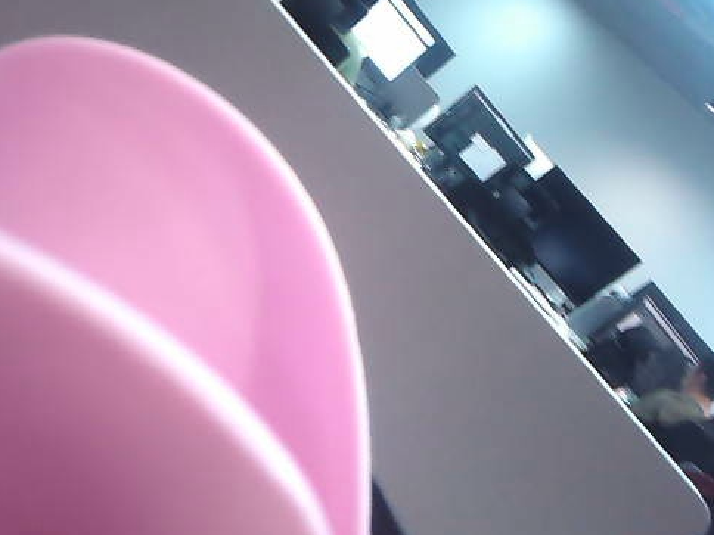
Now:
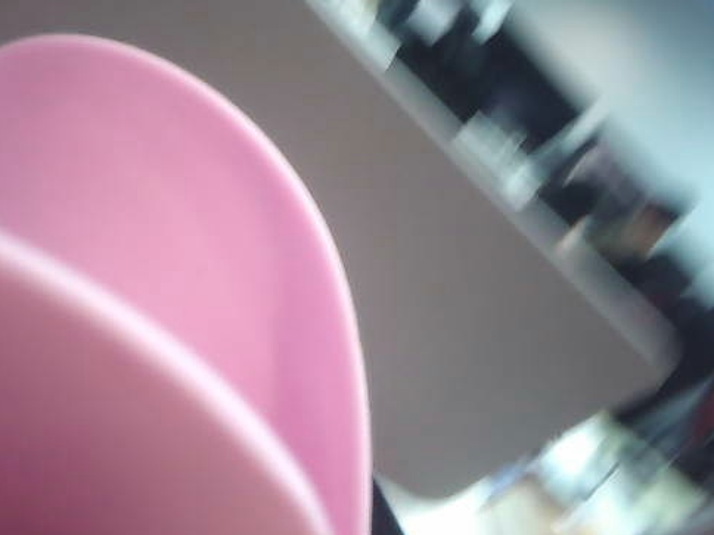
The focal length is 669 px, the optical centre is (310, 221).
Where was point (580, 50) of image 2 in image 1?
[625, 209]
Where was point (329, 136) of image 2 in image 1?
[366, 236]
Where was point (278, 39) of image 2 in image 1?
[324, 143]
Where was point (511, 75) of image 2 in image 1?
[554, 226]
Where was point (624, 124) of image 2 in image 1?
[671, 285]
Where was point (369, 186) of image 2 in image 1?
[401, 288]
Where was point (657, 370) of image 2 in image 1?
[694, 512]
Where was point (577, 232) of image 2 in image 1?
[622, 392]
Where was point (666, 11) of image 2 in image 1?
[711, 177]
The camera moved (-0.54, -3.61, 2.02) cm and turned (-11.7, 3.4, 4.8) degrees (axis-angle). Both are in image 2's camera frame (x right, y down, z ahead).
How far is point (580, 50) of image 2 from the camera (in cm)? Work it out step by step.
Same point in image 1: (625, 209)
Lens distortion: small
With the camera's turn undone = (625, 209) rotated by (11.7, -3.4, -4.8) degrees = (578, 47)
Shift in y = 47 - 50 = -3 px, too small to triangulate
Depth: about 432.1 cm
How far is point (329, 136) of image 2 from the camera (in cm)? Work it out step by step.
Same point in image 1: (366, 236)
Lens distortion: small
With the camera's turn undone = (366, 236) rotated by (11.7, -3.4, -4.8) degrees = (322, 95)
Shift in y = 95 - 136 = -41 px
Pixels from centre = 95 - 221 = -126 px
Depth = (focal length * move down - pixels from centre * move ahead) / shift = (669 * (-3.61) - (-126) * 2.02) / (-41) = (-2415.09 - (-254.52)) / (-41) = -2160.57 / (-41) = 52.7 cm
